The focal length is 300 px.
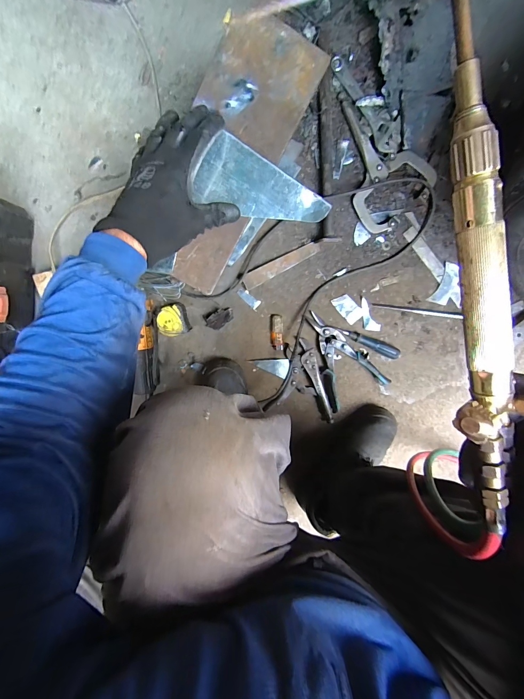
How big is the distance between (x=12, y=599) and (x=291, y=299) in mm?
586

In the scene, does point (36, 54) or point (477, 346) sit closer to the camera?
point (477, 346)

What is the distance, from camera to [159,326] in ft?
2.062

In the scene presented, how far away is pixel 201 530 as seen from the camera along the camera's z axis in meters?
0.229

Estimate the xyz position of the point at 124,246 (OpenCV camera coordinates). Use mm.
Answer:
(-141, -106, 305)

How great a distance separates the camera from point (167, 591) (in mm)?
242

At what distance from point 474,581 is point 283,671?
0.256m

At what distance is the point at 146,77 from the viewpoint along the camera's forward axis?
0.581 meters

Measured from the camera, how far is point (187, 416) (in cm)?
24.6

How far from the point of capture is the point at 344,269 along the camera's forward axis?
648 mm

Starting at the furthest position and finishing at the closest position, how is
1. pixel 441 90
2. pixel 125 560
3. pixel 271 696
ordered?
pixel 441 90 → pixel 125 560 → pixel 271 696

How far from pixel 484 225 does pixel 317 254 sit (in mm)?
464

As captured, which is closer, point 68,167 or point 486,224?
point 486,224

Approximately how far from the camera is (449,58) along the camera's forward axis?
52.7 cm

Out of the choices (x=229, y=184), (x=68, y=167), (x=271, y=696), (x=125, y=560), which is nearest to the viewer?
(x=271, y=696)

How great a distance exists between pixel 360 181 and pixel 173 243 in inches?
18.13

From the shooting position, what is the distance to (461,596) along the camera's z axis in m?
0.332

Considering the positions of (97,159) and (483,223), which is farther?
(97,159)

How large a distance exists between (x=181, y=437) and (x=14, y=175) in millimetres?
732

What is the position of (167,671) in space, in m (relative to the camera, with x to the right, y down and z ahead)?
(-0.059, 0.201, 0.186)

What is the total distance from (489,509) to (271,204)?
1.255 ft

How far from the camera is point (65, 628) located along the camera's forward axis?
203 millimetres

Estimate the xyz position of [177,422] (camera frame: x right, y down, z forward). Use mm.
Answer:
(-68, 59, 241)
